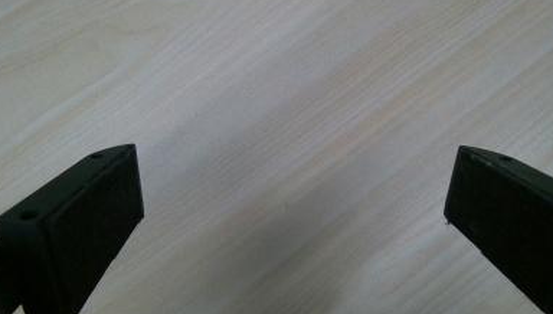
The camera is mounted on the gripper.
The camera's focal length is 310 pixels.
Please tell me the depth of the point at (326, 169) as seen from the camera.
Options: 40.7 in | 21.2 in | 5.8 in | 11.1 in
5.8 in
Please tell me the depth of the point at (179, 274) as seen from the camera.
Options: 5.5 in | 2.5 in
5.5 in
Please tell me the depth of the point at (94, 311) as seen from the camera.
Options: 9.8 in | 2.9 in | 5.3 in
5.3 in
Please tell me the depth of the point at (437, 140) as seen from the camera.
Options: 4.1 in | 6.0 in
6.0 in
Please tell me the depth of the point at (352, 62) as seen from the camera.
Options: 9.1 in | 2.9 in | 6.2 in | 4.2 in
6.2 in
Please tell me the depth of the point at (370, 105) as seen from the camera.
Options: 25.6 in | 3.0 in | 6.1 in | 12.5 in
6.1 in
